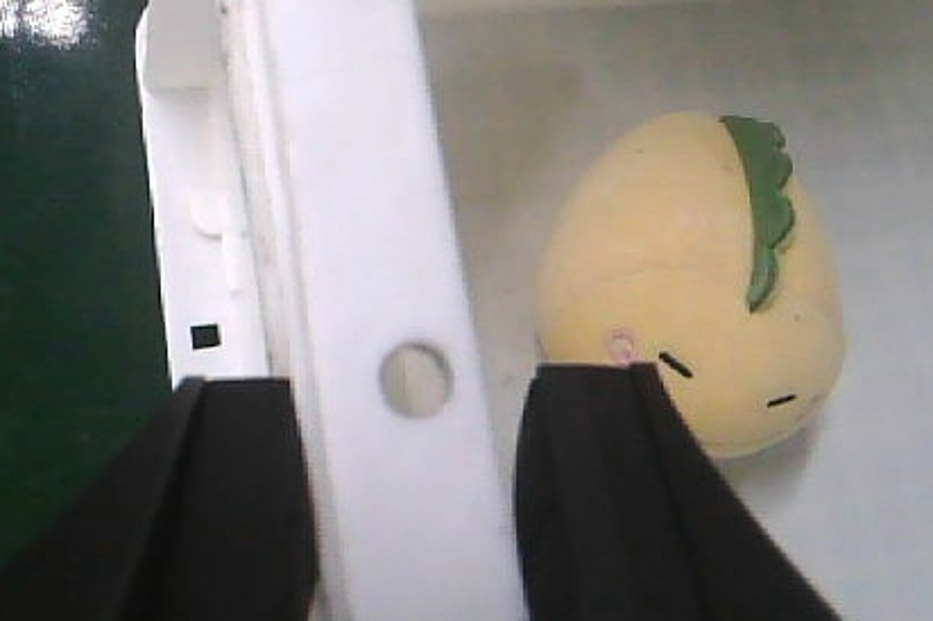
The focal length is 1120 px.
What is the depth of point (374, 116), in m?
0.102
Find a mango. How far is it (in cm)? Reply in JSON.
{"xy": [691, 279], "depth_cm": 26.1}
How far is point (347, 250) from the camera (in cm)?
9.6
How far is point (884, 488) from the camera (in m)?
0.337
